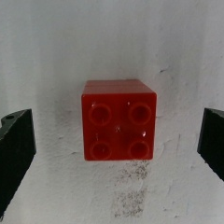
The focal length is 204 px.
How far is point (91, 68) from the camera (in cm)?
12.0
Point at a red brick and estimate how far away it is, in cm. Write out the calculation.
Pixel: (118, 120)
Opposite edges: (82, 120), (154, 119)
Size in the image = sqrt((154 - 82)**2 + (120 - 119)**2) = 72 px
Actual size ~ 3.1 cm
Distance = focal length * actual size / size in the image = 204 * 3.1 / 72 = 8.8 cm
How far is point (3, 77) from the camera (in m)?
0.122
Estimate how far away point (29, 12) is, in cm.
11.2
